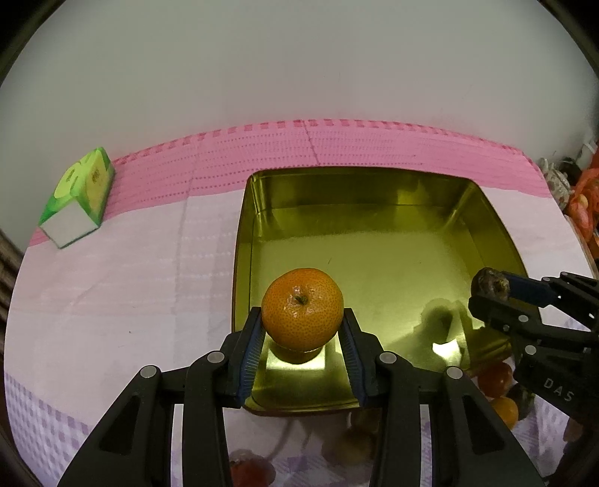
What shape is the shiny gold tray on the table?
It is roughly square with rounded corners.

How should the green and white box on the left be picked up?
Grip it gently by its sides so that it doesn't get crushed.

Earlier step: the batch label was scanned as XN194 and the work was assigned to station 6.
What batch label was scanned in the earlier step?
XN194

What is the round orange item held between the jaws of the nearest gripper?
A mandarin orange

Say which is nearer to the lens: the spot at (280, 96) or the gold square tin near (374, 210).
The gold square tin near (374, 210)

